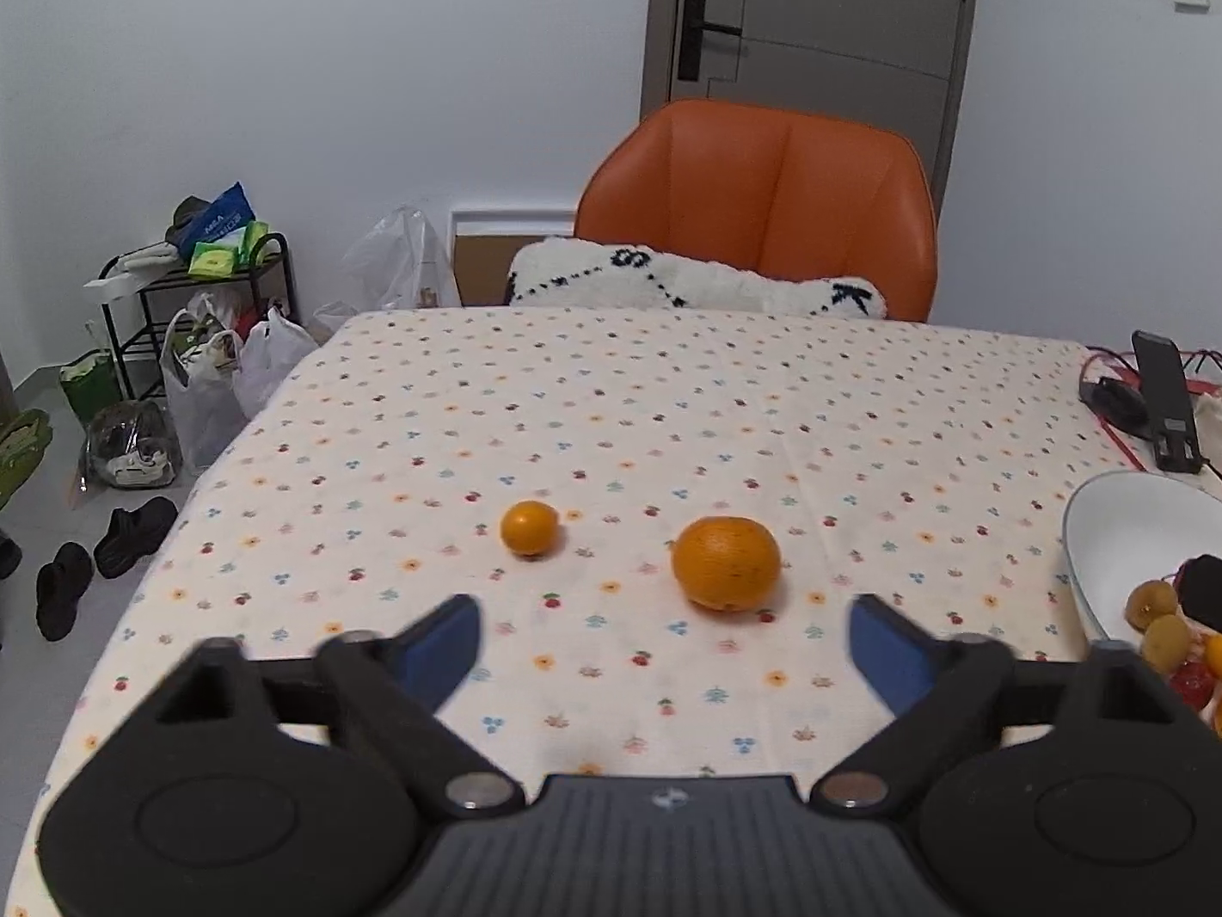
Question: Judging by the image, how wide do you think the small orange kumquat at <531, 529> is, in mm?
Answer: 26 mm.

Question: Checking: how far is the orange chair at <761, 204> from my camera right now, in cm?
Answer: 81.7 cm.

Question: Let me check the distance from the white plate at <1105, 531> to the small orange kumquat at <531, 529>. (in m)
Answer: 0.296 m.

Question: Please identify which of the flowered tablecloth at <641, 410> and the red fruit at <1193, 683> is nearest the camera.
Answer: The red fruit.

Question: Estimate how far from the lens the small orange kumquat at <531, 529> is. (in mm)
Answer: 271 mm.

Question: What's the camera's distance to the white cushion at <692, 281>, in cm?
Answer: 76.0 cm.

